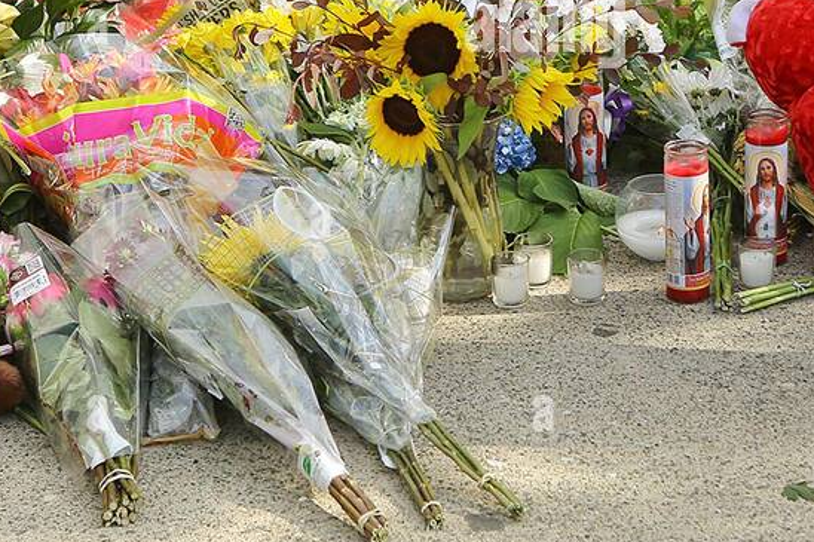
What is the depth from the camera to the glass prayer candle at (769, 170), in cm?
399.2
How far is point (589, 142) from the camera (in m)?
4.262
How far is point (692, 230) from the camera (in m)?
3.867
